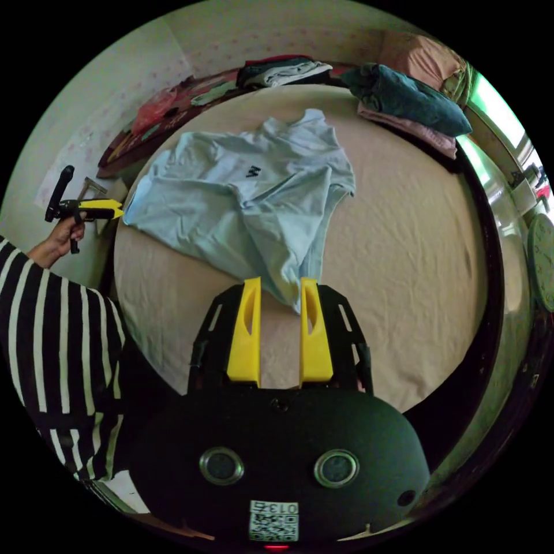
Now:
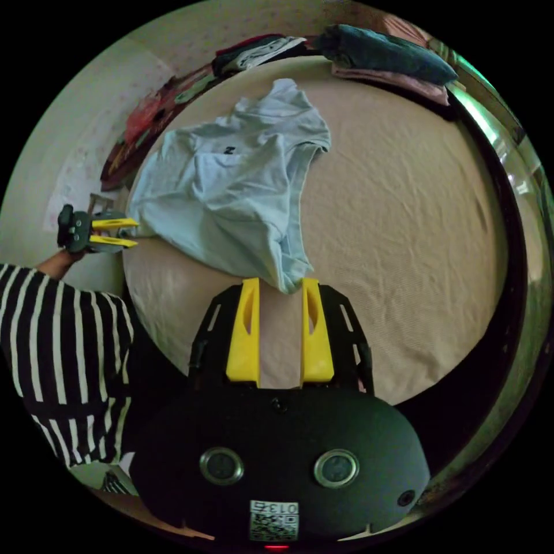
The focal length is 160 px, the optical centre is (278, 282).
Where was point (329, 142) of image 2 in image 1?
[354, 187]
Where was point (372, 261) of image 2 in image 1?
[380, 300]
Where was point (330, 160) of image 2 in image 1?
[353, 204]
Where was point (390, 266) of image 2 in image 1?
[394, 305]
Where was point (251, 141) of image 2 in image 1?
[279, 167]
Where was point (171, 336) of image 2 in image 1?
[168, 352]
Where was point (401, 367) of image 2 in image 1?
[397, 388]
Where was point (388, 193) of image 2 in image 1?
[398, 241]
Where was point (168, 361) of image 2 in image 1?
[161, 378]
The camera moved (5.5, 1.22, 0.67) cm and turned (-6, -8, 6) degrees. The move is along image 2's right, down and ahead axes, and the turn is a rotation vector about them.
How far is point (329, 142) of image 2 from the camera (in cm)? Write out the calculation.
Match in image 1: (354, 187)
Lens distortion: too large to triangulate
Depth ≈ 16.3 cm
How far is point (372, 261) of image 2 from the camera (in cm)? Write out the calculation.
Match in image 1: (380, 300)
Lens distortion: too large to triangulate
Depth ≈ 15.5 cm
